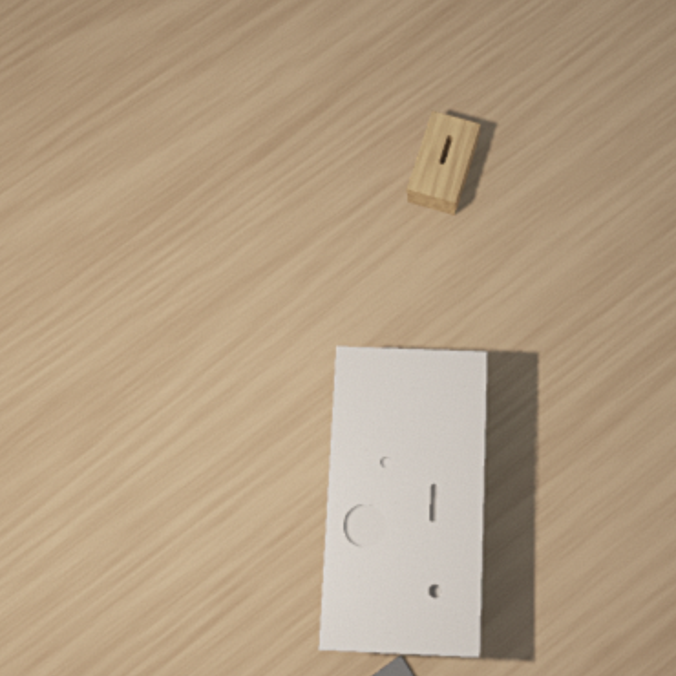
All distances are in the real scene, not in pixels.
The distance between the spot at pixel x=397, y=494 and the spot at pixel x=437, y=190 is 8.8 in.
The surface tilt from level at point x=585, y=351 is 0°.
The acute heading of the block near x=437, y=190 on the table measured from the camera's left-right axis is 72°.
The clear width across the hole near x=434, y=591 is 0.3 in.
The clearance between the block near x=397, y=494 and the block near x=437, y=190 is 4.6 in.
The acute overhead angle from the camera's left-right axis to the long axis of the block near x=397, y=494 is 87°.
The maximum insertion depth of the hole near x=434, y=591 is 0.4 in.
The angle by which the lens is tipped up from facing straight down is 13°.
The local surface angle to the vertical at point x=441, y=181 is 90°.
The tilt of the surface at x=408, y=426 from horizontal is 0°.
